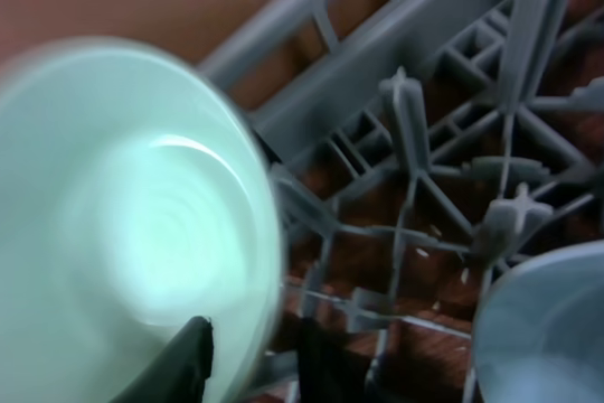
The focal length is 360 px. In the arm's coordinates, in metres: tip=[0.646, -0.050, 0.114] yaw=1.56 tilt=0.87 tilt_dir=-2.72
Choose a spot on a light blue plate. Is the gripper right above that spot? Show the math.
Light blue plate: pixel (553, 325)
Going straight down, the gripper lands at: (347, 332)
Error right in the picture ≈ 0.070 m
Error up in the picture ≈ 0.003 m
Picture right, in the arm's axes = (cos(yaw), sin(yaw)) = (cos(1.56), sin(1.56)) = (0.011, 1.000)
Picture up, in the arm's axes = (-sin(yaw), cos(yaw)) = (-1.000, 0.011)
Move = error right × picture right + error up × picture up = 0.070 × (0.011, 1.000) + 0.003 × (-1.000, 0.011) = (-0.002, 0.070) m
New position = tip + move = (0.646, -0.050) + (-0.002, 0.070) = (0.644, 0.020) m
Distance to move = √((-0.002)² + 0.070²) = 0.070 m
Lined up (within 0.02 m)? 0.070 ≥ 0.02, so no
